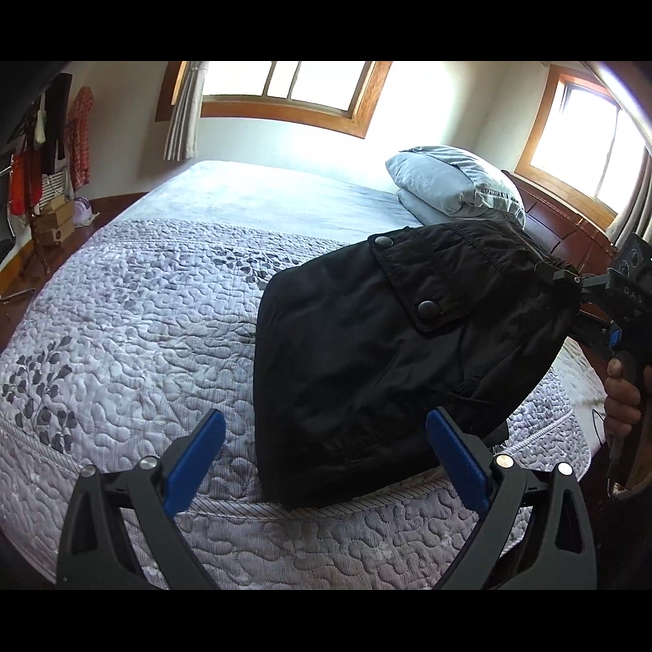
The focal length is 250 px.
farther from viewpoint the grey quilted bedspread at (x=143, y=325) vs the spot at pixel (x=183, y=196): The spot at pixel (x=183, y=196)
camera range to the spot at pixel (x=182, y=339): 29.5 centimetres
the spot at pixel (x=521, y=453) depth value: 30.8 centimetres
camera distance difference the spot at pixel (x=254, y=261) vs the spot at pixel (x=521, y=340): 32.7 centimetres
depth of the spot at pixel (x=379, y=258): 22.5 centimetres
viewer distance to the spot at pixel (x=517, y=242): 17.4 centimetres
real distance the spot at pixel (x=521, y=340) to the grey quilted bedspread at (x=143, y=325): 43.2 centimetres
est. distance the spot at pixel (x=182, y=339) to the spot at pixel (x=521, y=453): 57.9 centimetres
